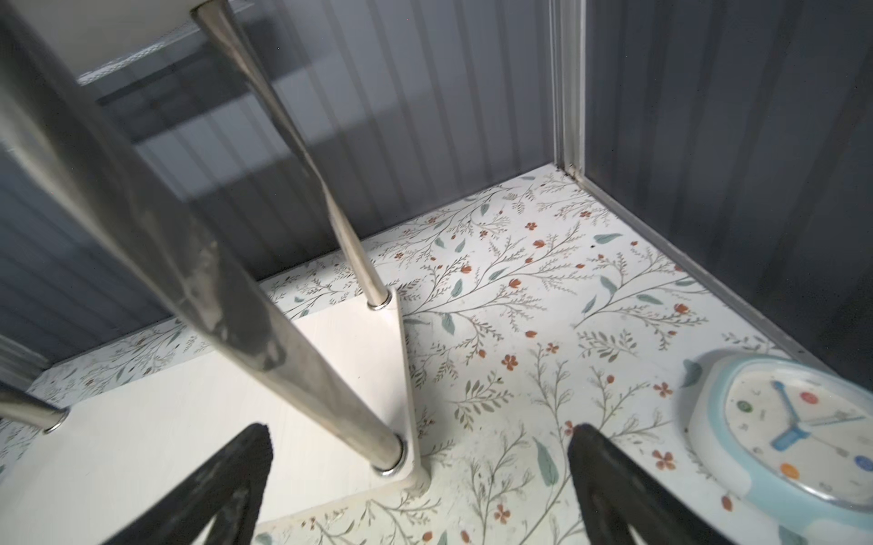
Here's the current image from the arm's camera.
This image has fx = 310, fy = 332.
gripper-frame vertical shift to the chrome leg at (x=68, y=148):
8 centimetres up
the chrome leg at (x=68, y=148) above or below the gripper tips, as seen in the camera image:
above
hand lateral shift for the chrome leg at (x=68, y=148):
9 centimetres left
